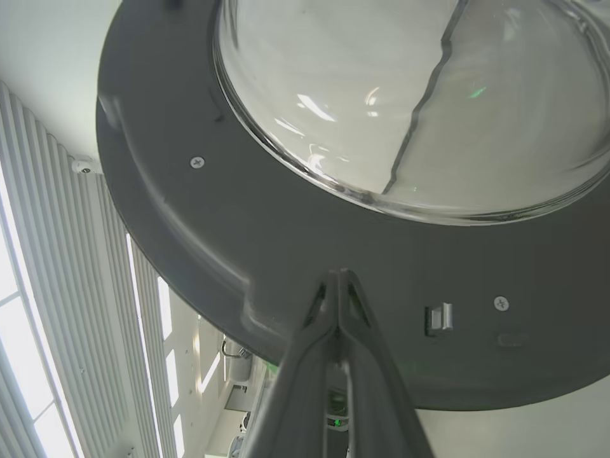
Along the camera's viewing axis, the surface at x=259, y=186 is 133 millimetres out.
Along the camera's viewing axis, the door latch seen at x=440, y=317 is 102 millimetres out.
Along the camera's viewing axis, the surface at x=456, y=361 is 95 millimetres out.
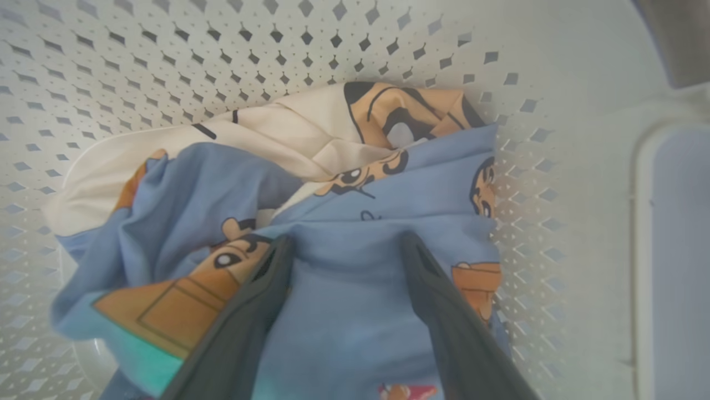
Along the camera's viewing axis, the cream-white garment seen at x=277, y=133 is 131 millimetres out.
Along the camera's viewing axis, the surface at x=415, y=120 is 113 millimetres out.
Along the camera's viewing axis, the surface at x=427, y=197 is 91 millimetres out.
